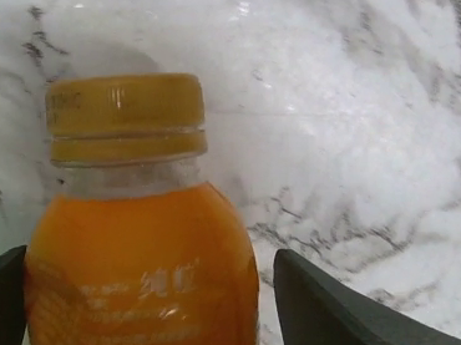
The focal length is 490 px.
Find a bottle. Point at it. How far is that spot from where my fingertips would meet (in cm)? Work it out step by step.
Where the fingertips would meet: pixel (152, 259), depth: about 14.9 cm
Bottle: pixel (141, 292), depth: about 10.2 cm
Forward = object depth - fingertip depth = 10.2 - 14.9 = -4.7 cm
Right of the fingertips: about 0.0 cm
Down from the fingertips: about 0.1 cm
Total distance = sqrt(forward^2 + right^2 + down^2) = sqrt((-4.7)^2 + 0.0^2 + 0.1^2) = 4.7 cm
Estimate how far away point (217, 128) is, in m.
0.153
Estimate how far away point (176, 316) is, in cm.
10.4
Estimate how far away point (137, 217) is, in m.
0.107
